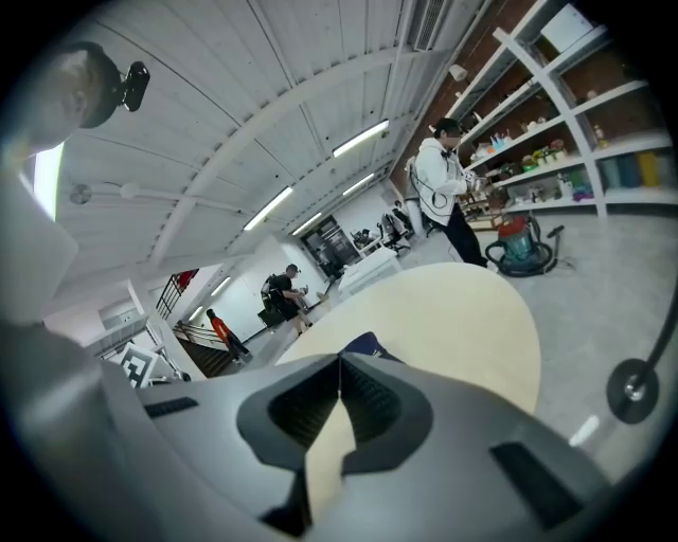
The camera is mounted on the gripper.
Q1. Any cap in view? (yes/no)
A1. Yes

